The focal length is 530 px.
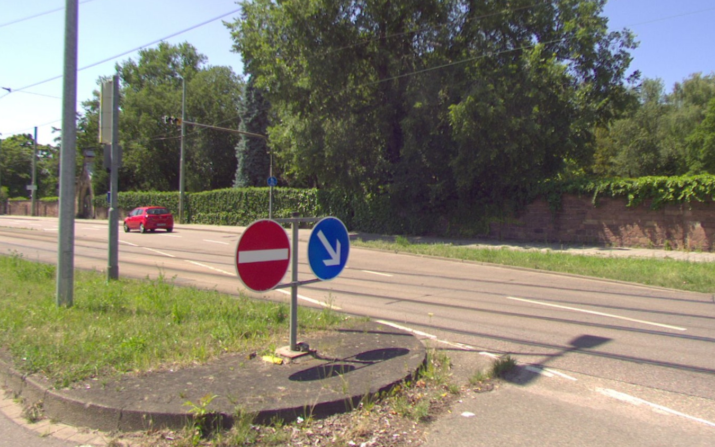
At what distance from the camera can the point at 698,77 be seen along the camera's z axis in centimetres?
6045

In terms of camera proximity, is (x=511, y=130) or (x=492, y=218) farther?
(x=492, y=218)

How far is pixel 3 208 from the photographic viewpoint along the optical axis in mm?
77665

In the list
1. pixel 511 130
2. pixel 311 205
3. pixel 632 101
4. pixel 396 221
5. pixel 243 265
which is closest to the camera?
pixel 243 265

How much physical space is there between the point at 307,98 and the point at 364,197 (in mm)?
5168

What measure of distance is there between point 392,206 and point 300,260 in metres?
9.33

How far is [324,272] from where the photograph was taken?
13.1 metres

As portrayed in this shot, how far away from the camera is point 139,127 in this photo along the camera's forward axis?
48.6 metres

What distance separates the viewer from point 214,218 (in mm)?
37281

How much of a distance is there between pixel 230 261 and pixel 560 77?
44.5 ft

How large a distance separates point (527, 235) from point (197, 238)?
52.8 ft

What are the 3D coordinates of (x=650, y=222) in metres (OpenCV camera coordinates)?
(10.20, -0.04, 17.90)

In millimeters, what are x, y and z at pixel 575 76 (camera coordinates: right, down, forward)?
(9041, -5923, 21176)

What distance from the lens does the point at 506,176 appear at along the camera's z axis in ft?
67.2

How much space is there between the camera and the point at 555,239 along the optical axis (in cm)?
2033

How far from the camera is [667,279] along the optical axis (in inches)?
422

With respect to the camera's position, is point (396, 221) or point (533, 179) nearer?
point (533, 179)

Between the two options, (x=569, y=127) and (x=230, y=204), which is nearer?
(x=569, y=127)

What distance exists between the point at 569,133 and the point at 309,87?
10563mm

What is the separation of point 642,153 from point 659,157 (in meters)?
1.97

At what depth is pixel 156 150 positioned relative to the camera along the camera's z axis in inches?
1957

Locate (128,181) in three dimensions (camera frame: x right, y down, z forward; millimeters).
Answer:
(-22166, -4061, 52494)

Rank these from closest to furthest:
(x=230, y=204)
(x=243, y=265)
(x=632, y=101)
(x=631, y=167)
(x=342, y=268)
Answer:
1. (x=342, y=268)
2. (x=243, y=265)
3. (x=632, y=101)
4. (x=230, y=204)
5. (x=631, y=167)
